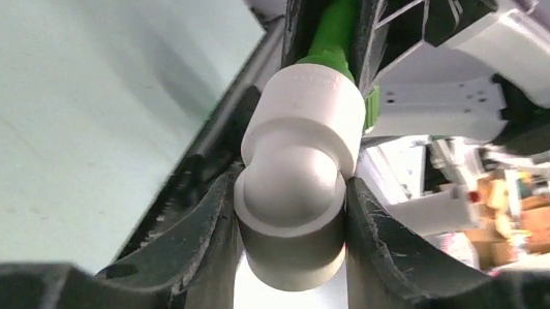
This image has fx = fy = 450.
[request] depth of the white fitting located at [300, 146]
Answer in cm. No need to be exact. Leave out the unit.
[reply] 13
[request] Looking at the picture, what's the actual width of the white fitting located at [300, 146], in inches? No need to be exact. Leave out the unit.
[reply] 1
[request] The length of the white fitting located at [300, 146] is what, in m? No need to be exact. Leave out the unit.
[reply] 0.07
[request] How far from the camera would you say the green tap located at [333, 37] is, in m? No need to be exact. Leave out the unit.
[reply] 0.18
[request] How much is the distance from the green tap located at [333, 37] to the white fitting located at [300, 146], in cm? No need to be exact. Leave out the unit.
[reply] 7
